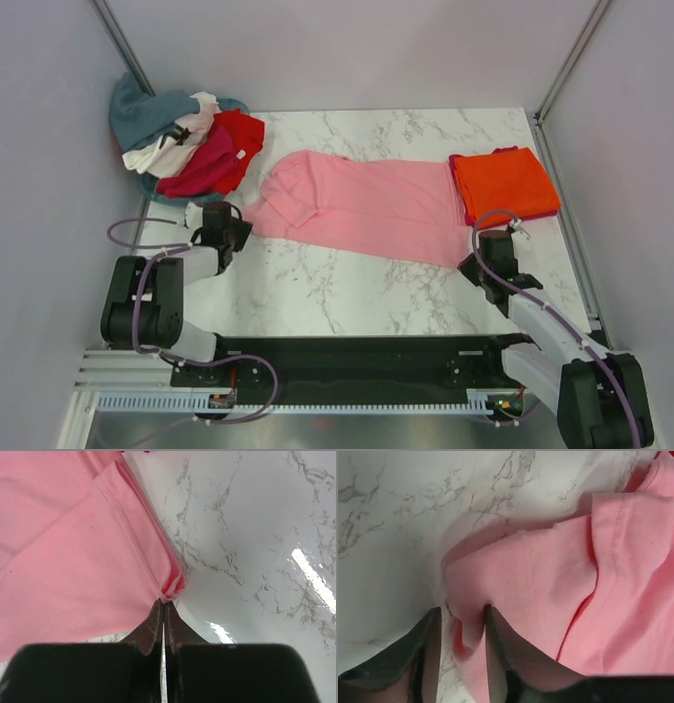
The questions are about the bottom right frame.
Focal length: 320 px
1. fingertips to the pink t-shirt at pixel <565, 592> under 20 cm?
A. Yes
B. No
A
